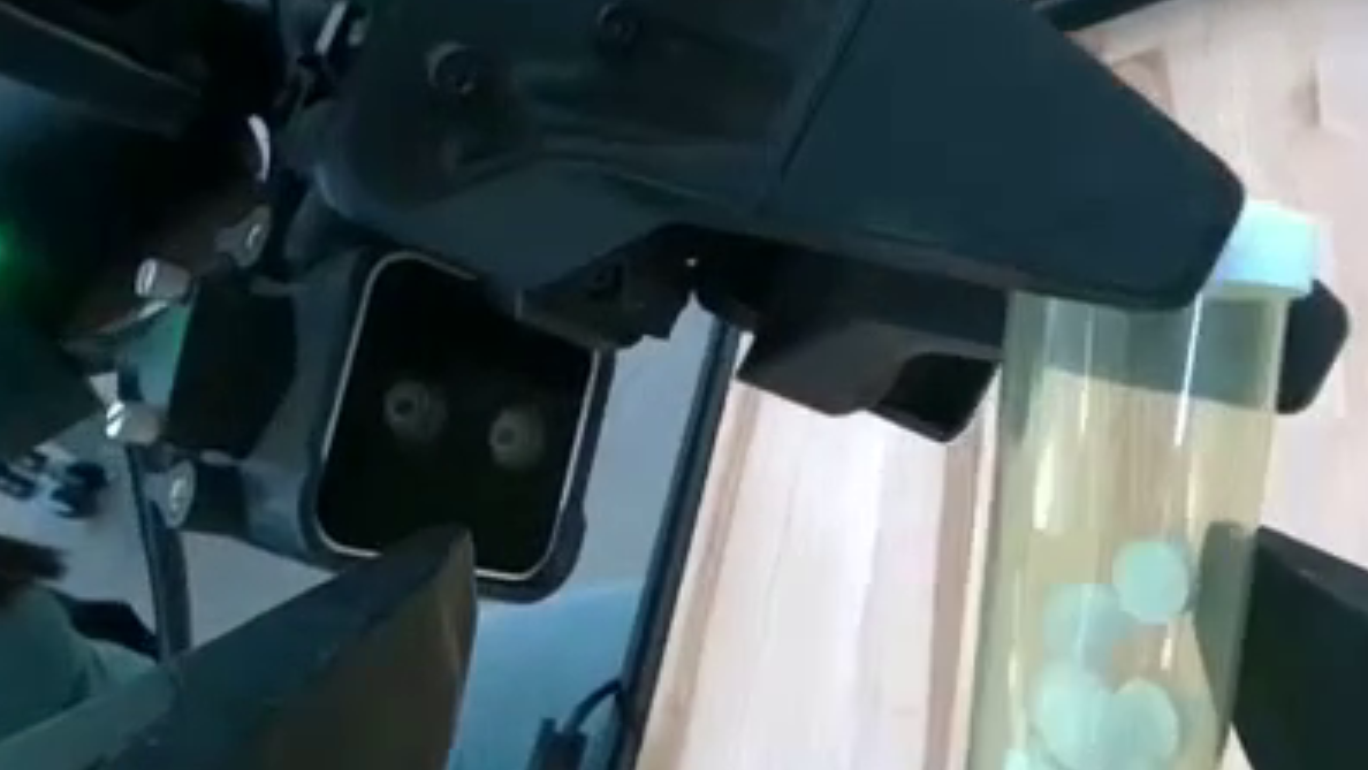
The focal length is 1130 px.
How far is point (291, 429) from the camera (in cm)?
15.3
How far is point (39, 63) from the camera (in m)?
0.101
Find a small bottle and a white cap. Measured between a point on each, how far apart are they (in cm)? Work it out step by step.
Small bottle: at (1134, 388), depth: about 9.8 cm
White cap: at (1266, 260), depth: about 9.7 cm
Difference in the image plane: about 1.6 cm
Depth difference = 9.8 - 9.7 = 0.1 cm
Distance = sqrt(difference in the image plane^2 + depth difference^2) = sqrt(1.6^2 + 0.1^2) = 1.6 cm
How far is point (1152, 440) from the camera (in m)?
0.098
